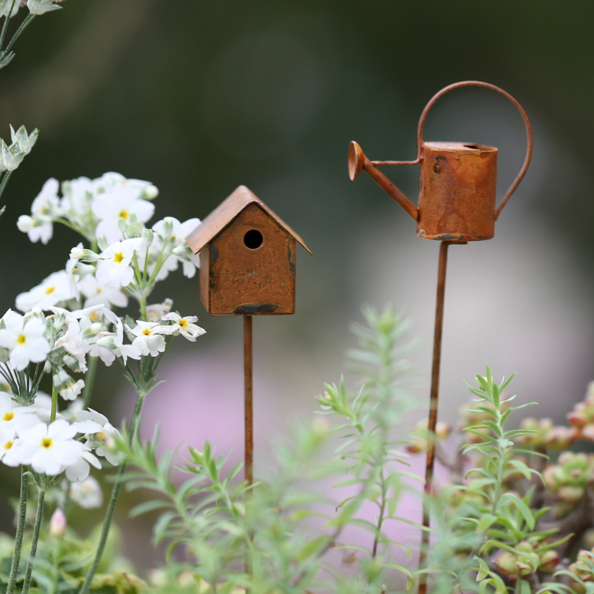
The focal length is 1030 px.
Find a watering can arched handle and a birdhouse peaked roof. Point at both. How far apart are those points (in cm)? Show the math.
Watering can arched handle: at (505, 95), depth ~ 29.1 cm
Birdhouse peaked roof: at (229, 216), depth ~ 27.8 cm
Gap across the image ~ 8.5 cm
Depth gap = 29.1 - 27.8 = 1.3 cm
Total distance = sqrt(gap across the image**2 + depth gap**2) = sqrt(8.5**2 + 1.3**2) = 8.6 cm
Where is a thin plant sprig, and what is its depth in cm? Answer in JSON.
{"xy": [375, 431], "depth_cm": 23.9}
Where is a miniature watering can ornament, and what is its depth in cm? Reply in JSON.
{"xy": [449, 181], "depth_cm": 28.7}
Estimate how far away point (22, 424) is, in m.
0.246
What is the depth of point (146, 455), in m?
0.217
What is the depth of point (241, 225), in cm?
28.0
